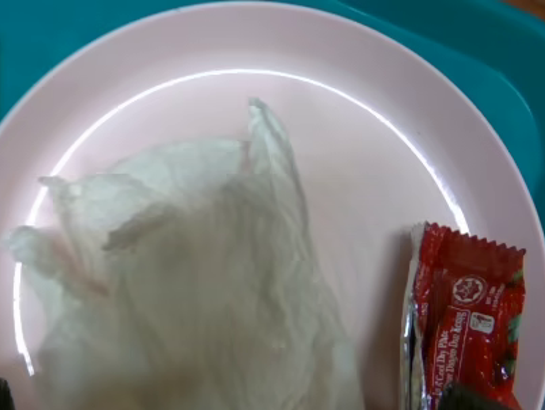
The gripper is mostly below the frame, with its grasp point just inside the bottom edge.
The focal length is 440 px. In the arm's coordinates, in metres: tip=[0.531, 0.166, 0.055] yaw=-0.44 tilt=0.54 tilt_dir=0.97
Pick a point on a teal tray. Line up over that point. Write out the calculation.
Teal tray: pixel (511, 63)
Where the gripper would land: (209, 367)
Gap right in the image: about 0.113 m
Gap up in the image: about 0.111 m
Image right, in the arm's axes = (cos(yaw), sin(yaw)) = (cos(-0.44), sin(-0.44)) = (0.905, -0.426)
Image up, in the arm's axes = (-sin(yaw), cos(yaw)) = (0.426, 0.905)
Move = gap right * image right + gap up * image up = 0.113 * (0.905, -0.426) + 0.111 * (0.426, 0.905) = (0.150, 0.052) m
New position = tip + move = (0.531, 0.166) + (0.150, 0.052) = (0.681, 0.218) m
Length of the move = sqrt(0.150^2 + 0.052^2) = 0.159 m
Already lined up (within 0.02 m)? 0.159 >= 0.02, so no
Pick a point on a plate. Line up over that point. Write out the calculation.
Plate: pixel (406, 163)
Where the gripper would land: (209, 367)
Gap right in the image: about 0.070 m
Gap up in the image: about 0.070 m
Image right, in the arm's axes = (cos(yaw), sin(yaw)) = (cos(-0.44), sin(-0.44)) = (0.905, -0.426)
Image up, in the arm's axes = (-sin(yaw), cos(yaw)) = (0.426, 0.905)
Move = gap right * image right + gap up * image up = 0.070 * (0.905, -0.426) + 0.070 * (0.426, 0.905) = (0.093, 0.034) m
New position = tip + move = (0.531, 0.166) + (0.093, 0.034) = (0.624, 0.200) m
Length of the move = sqrt(0.093^2 + 0.034^2) = 0.099 m
Already lined up (within 0.02 m)? 0.099 >= 0.02, so no
